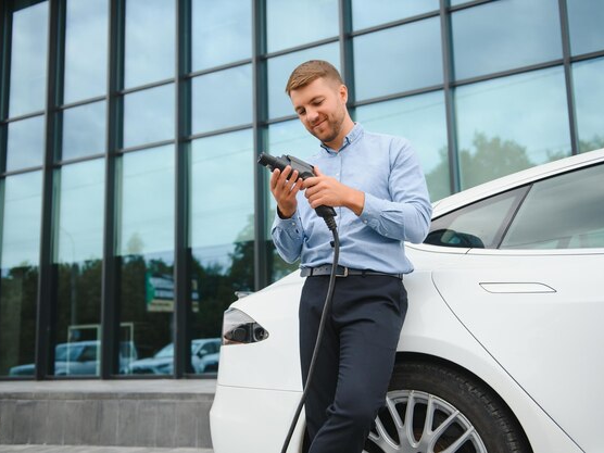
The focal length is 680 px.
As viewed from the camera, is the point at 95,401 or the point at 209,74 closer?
the point at 95,401

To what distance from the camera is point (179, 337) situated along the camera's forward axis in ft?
30.3

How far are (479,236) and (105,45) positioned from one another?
9.74 m

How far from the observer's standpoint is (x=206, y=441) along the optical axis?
17.9 ft

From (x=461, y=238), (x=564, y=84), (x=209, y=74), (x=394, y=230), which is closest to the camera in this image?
(x=394, y=230)

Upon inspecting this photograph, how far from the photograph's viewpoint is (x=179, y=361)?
9.14 meters

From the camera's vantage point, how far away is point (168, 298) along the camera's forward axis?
9.60 m

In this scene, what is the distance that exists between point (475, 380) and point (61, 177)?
9882mm

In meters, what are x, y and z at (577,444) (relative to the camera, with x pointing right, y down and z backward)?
(0.82, 0.65, -2.03)

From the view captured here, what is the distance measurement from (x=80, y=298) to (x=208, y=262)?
2.36 metres

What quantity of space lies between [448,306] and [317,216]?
520 millimetres

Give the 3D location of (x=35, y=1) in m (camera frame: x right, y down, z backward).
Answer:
(-4.64, -3.91, -11.69)

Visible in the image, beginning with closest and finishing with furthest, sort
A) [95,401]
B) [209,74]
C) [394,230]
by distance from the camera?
[394,230], [95,401], [209,74]

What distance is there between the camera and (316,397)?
2.13 metres

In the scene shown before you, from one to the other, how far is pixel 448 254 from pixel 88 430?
4713mm

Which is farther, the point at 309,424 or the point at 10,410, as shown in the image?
the point at 10,410

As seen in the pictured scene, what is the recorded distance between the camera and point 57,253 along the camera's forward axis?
35.1 ft

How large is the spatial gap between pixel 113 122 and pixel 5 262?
10.0ft

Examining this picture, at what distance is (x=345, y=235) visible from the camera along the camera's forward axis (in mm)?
2154

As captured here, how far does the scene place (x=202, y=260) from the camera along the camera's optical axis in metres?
9.51

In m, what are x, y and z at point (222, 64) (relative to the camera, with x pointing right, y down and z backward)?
(-1.17, -2.37, -9.88)

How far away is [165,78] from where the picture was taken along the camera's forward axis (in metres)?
10.3

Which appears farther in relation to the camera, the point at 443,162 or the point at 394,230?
the point at 443,162
